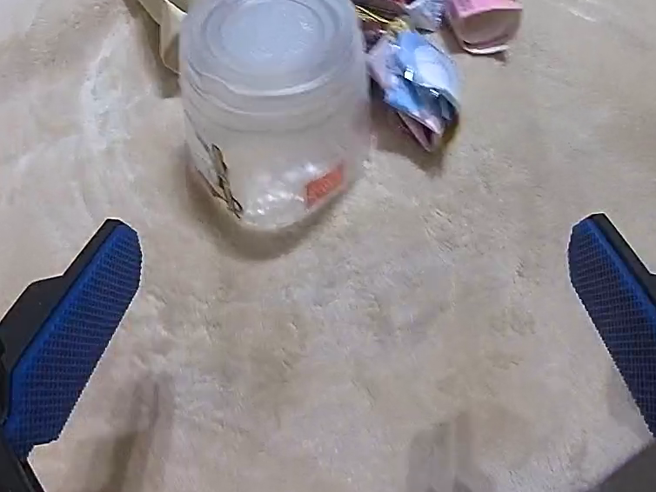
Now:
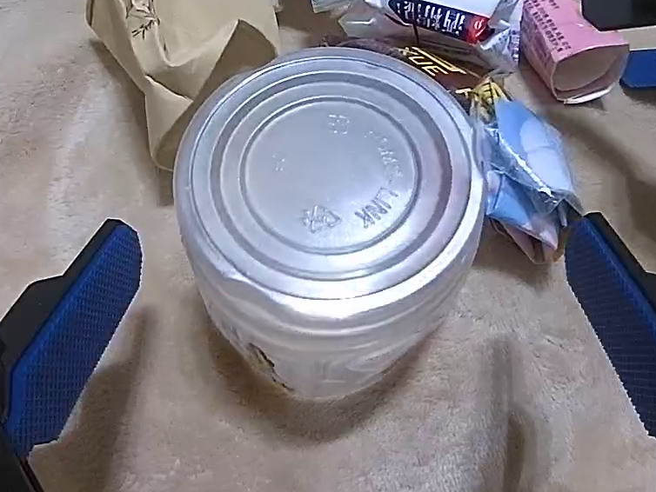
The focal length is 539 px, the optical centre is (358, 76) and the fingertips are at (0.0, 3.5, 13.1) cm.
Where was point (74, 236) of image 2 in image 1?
[98, 113]
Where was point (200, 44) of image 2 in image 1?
out of view
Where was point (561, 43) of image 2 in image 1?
[467, 5]
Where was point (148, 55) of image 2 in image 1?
out of view
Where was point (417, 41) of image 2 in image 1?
[361, 2]
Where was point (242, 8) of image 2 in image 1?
out of view
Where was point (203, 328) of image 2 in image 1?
[184, 174]
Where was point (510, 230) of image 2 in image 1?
[403, 116]
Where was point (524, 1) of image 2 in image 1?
out of view
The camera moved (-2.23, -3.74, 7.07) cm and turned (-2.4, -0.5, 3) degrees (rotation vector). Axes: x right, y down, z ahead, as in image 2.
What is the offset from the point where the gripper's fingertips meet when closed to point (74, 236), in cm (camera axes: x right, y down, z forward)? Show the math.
Match in image 1: (98, 113)
Lens distortion: too large to triangulate
Depth: about 14.6 cm
Right of the camera: about -8.9 cm
Down from the camera: about 5.0 cm
From the fingertips = (right, down, depth) - fingertips = (-8.9, 5.0, 14.6) - (0.0, 3.5, 13.1) = (-8.9, 1.5, 1.5) cm
Is that point where the fingertips would close? no
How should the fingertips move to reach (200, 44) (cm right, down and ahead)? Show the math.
Match in image 1: out of view, so can't triangulate
Depth: about 15.1 cm
Right of the camera: about -4.6 cm
Down from the camera: about -0.9 cm
From the fingertips = (right, down, depth) - fingertips = (-4.6, -0.9, 15.1) - (0.0, 3.5, 13.1) = (-4.6, -4.4, 2.0) cm
Is that point where the fingertips would close? no
